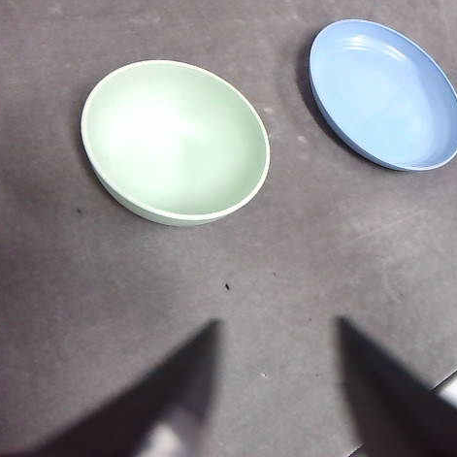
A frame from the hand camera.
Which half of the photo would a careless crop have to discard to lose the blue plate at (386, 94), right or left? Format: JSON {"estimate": "right"}
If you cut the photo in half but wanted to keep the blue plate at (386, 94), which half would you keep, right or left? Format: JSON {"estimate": "right"}
